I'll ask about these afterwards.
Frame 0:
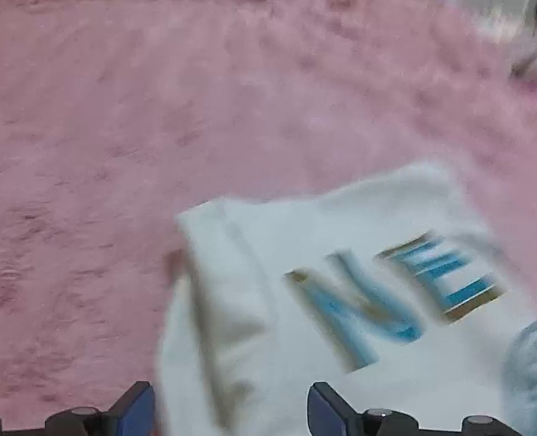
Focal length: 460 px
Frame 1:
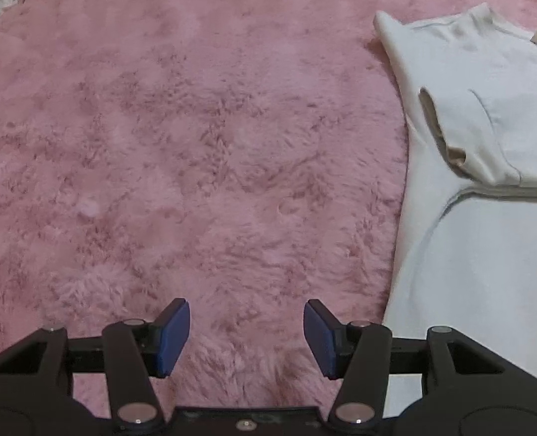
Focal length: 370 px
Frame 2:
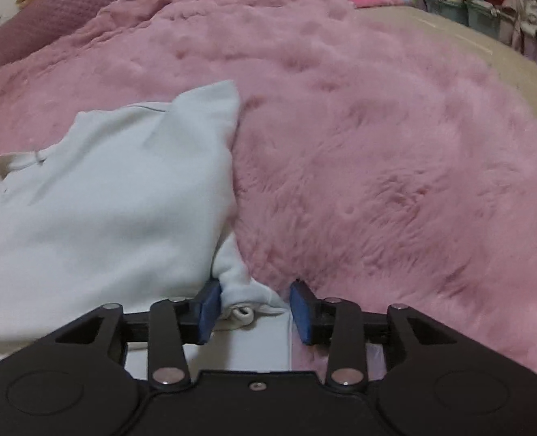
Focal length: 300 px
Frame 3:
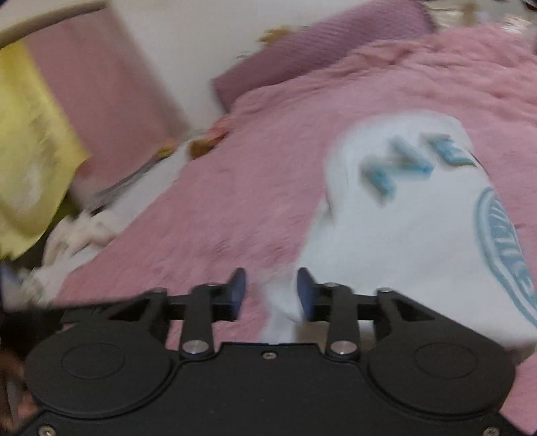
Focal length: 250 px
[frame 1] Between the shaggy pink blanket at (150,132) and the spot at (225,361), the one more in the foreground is the spot at (225,361).
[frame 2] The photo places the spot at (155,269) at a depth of 12.8 cm.
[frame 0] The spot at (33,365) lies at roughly 24.0 cm from the camera.
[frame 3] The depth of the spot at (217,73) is 208.5 cm.
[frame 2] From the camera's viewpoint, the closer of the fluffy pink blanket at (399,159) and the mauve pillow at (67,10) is the fluffy pink blanket.
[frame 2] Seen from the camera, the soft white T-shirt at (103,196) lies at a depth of 18.3 cm.
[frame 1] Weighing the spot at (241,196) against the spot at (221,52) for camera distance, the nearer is the spot at (241,196).
